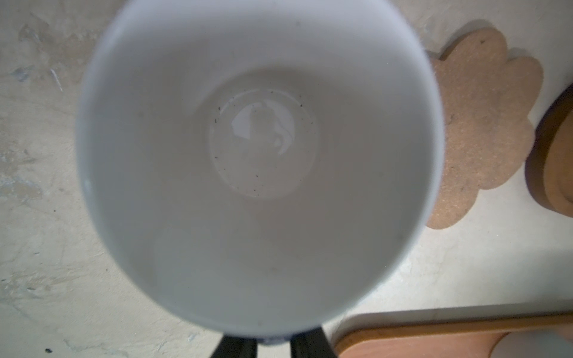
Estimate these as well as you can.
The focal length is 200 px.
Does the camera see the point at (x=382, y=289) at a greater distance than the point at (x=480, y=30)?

Yes.

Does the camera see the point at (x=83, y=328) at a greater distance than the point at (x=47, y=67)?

Yes.

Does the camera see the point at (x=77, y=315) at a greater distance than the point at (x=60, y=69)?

Yes.

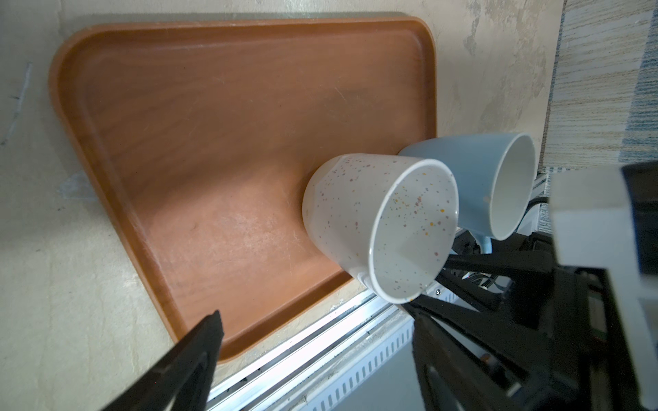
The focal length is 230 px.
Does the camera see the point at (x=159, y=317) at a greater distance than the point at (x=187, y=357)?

Yes.

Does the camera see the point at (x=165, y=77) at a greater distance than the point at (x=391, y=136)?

No.

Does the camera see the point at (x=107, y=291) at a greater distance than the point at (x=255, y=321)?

No.

